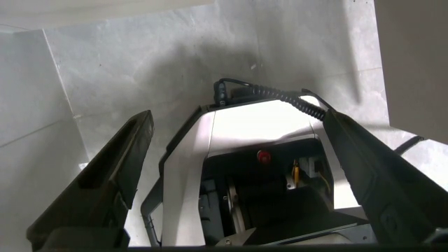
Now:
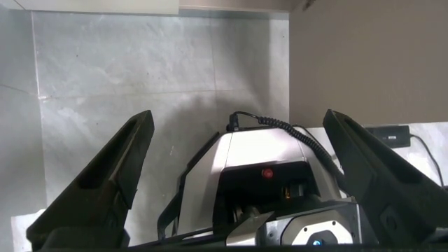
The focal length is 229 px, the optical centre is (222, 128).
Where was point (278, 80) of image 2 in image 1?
[341, 64]
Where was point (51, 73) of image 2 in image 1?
[79, 89]
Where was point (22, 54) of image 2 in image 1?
[45, 79]
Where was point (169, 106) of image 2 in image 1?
hidden
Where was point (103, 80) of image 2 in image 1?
[134, 89]
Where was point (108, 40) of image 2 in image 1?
[130, 40]
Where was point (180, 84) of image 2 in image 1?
hidden
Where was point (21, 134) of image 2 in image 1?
[69, 165]
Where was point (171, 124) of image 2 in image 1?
hidden
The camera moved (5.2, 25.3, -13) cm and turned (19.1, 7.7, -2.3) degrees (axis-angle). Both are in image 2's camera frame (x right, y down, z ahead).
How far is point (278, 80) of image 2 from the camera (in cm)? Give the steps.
In image 1: (341, 64)
Lens distortion: small
Corrected for the turn = (341, 64) rotated by (-19.1, -7.7, 2.3) degrees = (302, 147)
Shift in y = 147 - 80 = 67 px
Pixels from centre = 147 - 128 = 19 px
Depth = (focal length * move down - pixels from centre * move ahead) / shift = (229 * 25.3 - 19 * (-13)) / 67 = (5793.7 - (-247)) / 67 = 6040.7 / 67 = 90.2 cm
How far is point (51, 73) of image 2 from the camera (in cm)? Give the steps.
In image 1: (79, 89)
Lens distortion: small
Corrected for the turn = (79, 89) rotated by (-19.1, -7.7, 2.3) degrees = (33, 159)
Shift in y = 159 - 73 = 86 px
Pixels from centre = 159 - 128 = 31 px
Depth = (focal length * move down - pixels from centre * move ahead) / shift = (229 * 25.3 - 31 * (-13)) / 86 = (5793.7 - (-403)) / 86 = 6196.7 / 86 = 72.1 cm
